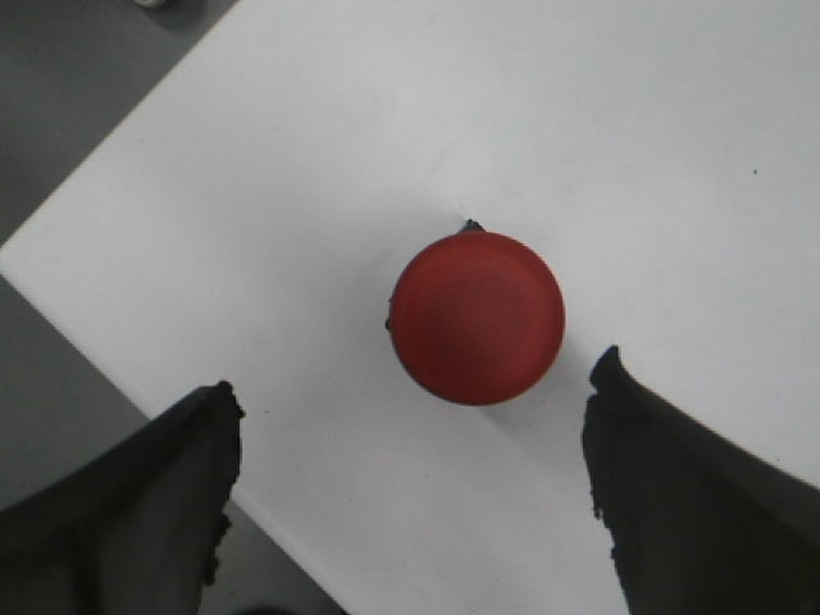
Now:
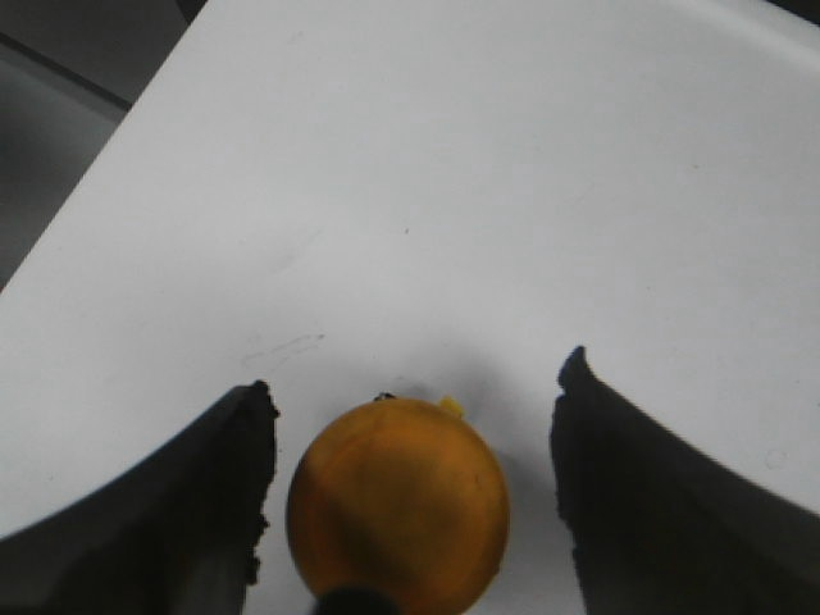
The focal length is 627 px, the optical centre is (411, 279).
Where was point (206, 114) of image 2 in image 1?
out of view
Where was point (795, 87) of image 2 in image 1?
out of view
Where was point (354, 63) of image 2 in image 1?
out of view
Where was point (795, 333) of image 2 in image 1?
out of view
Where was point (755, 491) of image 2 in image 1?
on the gripper
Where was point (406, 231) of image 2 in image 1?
out of view
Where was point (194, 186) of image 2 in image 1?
out of view
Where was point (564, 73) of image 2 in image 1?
out of view
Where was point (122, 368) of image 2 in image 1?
out of view
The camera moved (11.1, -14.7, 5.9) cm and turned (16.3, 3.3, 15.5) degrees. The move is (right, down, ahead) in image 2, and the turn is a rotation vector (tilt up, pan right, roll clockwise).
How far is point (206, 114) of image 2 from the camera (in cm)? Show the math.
In image 1: out of view, so can't triangulate
Depth: about 20.2 cm
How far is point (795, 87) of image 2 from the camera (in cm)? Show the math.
In image 1: out of view, so can't triangulate
Depth: about 20.7 cm
